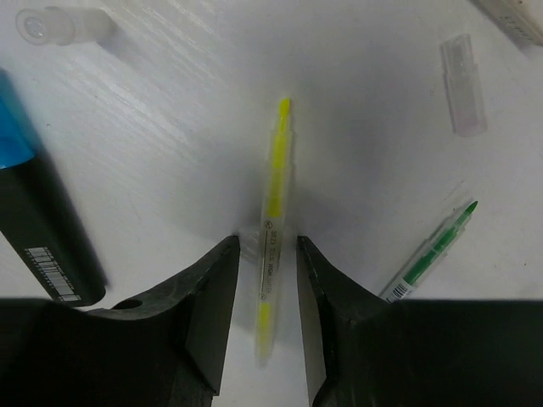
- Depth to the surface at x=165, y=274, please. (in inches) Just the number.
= 6.2
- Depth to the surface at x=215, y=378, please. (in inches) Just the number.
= 4.3
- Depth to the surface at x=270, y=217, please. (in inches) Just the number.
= 5.5
